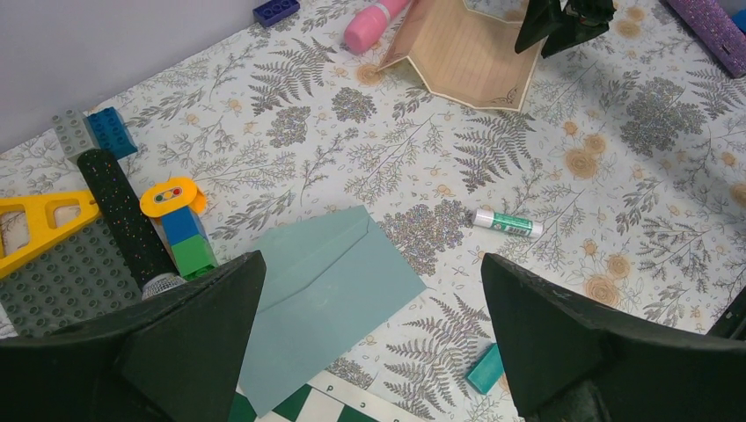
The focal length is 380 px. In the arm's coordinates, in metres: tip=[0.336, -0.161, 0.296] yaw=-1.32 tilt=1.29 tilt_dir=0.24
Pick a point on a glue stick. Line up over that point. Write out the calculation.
Glue stick: at (493, 220)
Spot straight below the gripper: (360, 338)
Offset right in the picture: about 0.154 m
Offset up in the picture: about 0.134 m
Picture right, in the arm's axes = (cos(yaw), sin(yaw)) = (cos(-1.32), sin(-1.32)) = (0.248, -0.969)
Picture up, in the arm's axes = (-sin(yaw), cos(yaw)) = (0.969, 0.248)
Move = offset right * picture right + offset up * picture up = 0.154 * (0.248, -0.969) + 0.134 * (0.969, 0.248) = (0.168, -0.116) m
Goal = tip + move = (0.336, -0.161) + (0.168, -0.116) = (0.504, -0.277) m
Length of the move = sqrt(0.168^2 + (-0.116)^2) = 0.204 m
Lined up already (within 0.02 m)? 0.204 >= 0.02, so no
